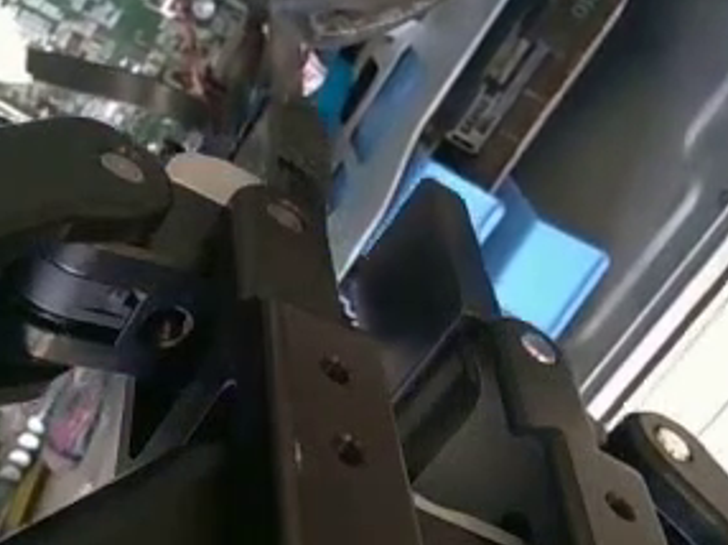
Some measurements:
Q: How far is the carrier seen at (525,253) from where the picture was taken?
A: 23.2 cm
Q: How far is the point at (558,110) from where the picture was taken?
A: 31.0 cm
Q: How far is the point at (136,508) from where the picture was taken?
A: 7.7 cm
